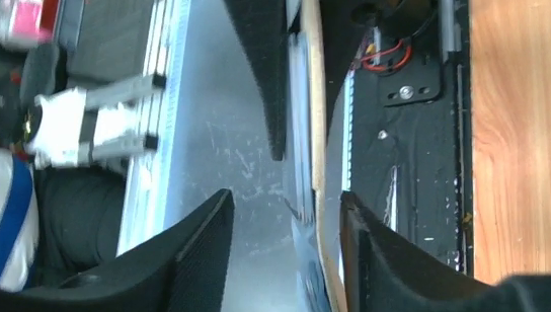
How far is the spot at pixel [162, 277] from where the picture was taken? No need to be exact.
Answer: Approximately 8 cm
Is the spot at pixel [175, 64] less than 100 cm from the camera?
Answer: Yes
Looking at this photo, what's the depth of the spot at pixel [114, 21]? No need to be exact.
Answer: Approximately 285 cm
distance camera the spot at pixel [111, 145]
No need to be exact.
Answer: Approximately 81 cm
